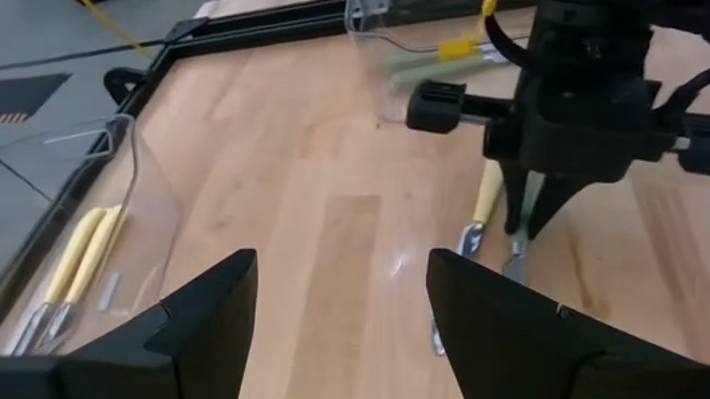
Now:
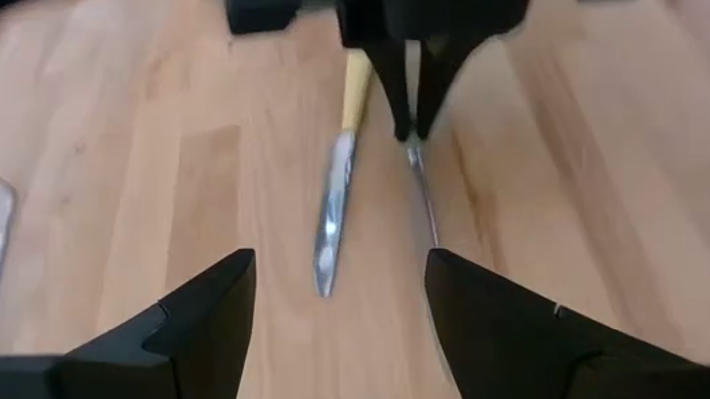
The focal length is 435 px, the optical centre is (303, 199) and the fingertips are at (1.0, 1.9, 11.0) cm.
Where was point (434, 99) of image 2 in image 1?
[548, 211]
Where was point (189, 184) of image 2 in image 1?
[332, 233]
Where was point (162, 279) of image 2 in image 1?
[301, 308]
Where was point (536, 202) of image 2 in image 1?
[644, 315]
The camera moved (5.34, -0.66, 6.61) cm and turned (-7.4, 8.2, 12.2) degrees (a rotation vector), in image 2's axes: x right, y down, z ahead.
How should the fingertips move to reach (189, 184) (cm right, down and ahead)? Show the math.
Same point in image 1: (332, 233)
Lens distortion: small
Corrected for the turn = (332, 233) rotated by (7.4, -8.2, -12.2) degrees = (271, 177)
Shift in x = 271 - 189 = 82 px
Pixels from centre = 271 - 303 = -32 px
Depth = (focal length × move right - pixels from centre × move ahead) / shift = (435 × 5.34 - (-32) × 6.61) / 82 = (2322.9 - (-211.52)) / 82 = 2534.42 / 82 = 30.9 cm
Right of the camera = (x - centre x) × depth / focal length = (189 - 303) × 30.9 / 435 = -8.1 cm
Down from the camera = (y - centre y) × depth / focal length = (184 - 199) × 30.9 / 435 = -1.1 cm
From the fingertips = (right, down, depth) - fingertips = (-8.1, -1.1, 30.9) - (1.0, 1.9, 11.0) = (-9.1, -3.0, 19.9) cm
Between the fingers? no
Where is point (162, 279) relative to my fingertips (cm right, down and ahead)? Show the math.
Same point in image 1: (301, 308)
Lens distortion: small
Corrected for the turn = (301, 308) rotated by (7.4, -8.2, -12.2) degrees = (256, 255)
Shift in x = 256 - 162 = 94 px
Pixels from centre = 256 - 303 = -47 px
Depth = (focal length × move right - pixels from centre × move ahead) / shift = (435 × 5.34 - (-47) × 6.61) / 94 = (2322.9 - (-310.67)) / 94 = 2633.57 / 94 = 28.0 cm
Right of the camera = (x - centre x) × depth / focal length = (162 - 303) × 28.0 / 435 = -9.1 cm
Down from the camera = (y - centre y) × depth / focal length = (279 - 199) × 28.0 / 435 = 5.1 cm
From the fingertips = (right, down, depth) - fingertips = (-9.1, 5.1, 28.0) - (1.0, 1.9, 11.0) = (-10.1, 3.2, 17.0) cm
Between the fingers? no
